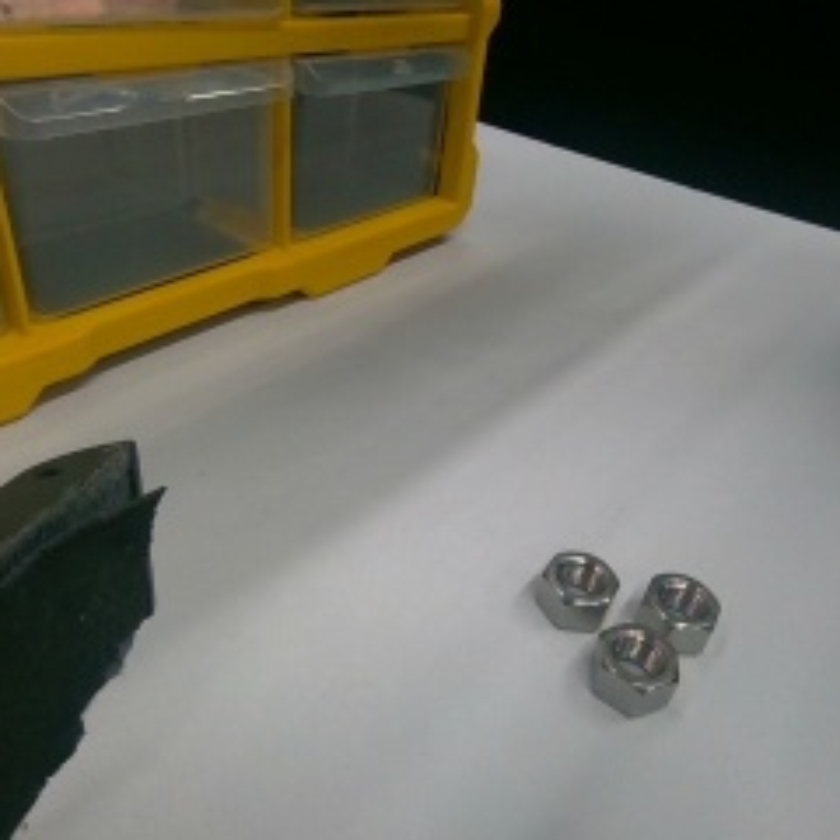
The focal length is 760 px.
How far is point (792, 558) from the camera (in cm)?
26.2
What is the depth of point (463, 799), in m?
0.177
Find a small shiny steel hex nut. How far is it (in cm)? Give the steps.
Location: (677, 607)
Edge pixels: (646, 588), (713, 633)
Apparent size = √((713 − 646)² + (633 − 588)²) = 81 px
True size ≈ 2.1 cm
Depth = focal length × true size ÷ apparent size = 760 × 2.1 ÷ 81 = 19.7 cm
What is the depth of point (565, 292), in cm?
41.0
